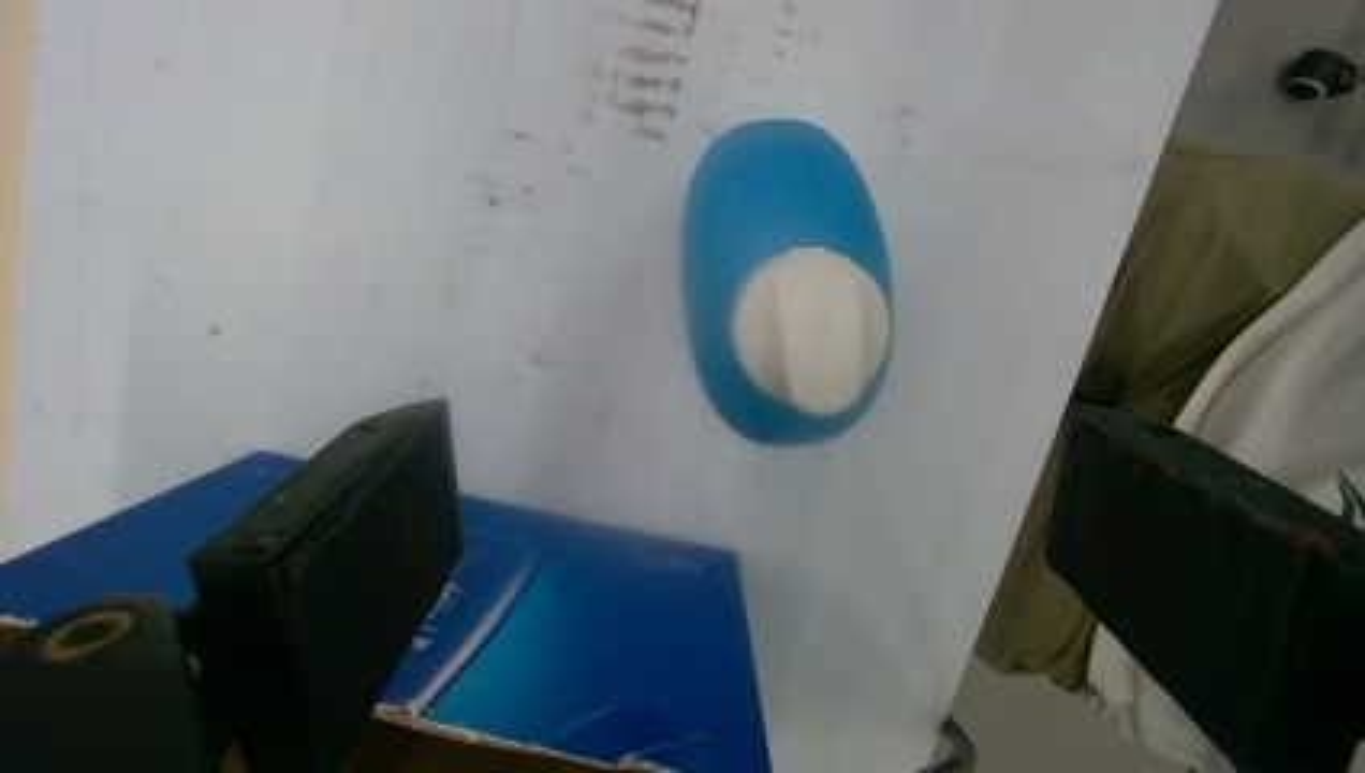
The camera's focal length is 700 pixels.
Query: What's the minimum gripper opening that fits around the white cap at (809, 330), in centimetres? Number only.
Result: 3.3
